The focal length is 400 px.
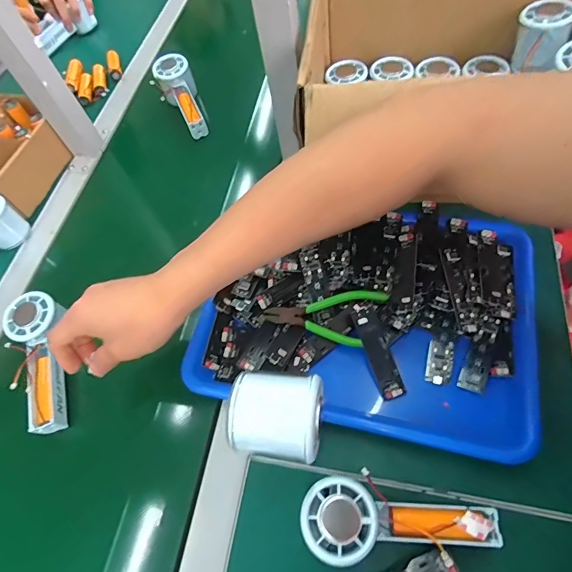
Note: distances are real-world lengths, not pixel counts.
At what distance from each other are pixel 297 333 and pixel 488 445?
0.659 ft

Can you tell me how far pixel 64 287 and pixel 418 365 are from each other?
61.5cm

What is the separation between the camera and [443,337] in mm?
406

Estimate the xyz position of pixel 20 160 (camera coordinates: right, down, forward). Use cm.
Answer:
(-37.2, -17.6, 55.7)

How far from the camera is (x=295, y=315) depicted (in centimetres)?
41.9

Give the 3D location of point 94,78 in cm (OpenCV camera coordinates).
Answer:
(-35.4, -38.4, 73.6)

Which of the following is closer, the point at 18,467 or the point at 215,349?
the point at 215,349

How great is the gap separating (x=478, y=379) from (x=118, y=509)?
1009mm

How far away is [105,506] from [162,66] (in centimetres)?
100.1

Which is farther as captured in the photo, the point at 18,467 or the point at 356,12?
the point at 18,467

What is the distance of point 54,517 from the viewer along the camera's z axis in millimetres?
907

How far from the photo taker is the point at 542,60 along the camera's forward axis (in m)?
0.476

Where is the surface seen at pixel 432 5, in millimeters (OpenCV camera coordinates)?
(183, -350, 496)

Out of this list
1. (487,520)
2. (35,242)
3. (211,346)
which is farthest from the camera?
(35,242)

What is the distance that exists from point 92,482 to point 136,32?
4.047 ft

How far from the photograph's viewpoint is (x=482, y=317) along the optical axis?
15.76 inches

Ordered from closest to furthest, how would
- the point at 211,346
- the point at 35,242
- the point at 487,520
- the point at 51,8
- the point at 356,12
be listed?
the point at 487,520
the point at 211,346
the point at 356,12
the point at 35,242
the point at 51,8

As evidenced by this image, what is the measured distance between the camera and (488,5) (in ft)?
1.566

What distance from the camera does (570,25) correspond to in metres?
0.447

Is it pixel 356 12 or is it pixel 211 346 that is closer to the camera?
pixel 211 346

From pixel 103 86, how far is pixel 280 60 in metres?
0.447

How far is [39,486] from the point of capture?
0.903m

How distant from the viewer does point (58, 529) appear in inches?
36.59
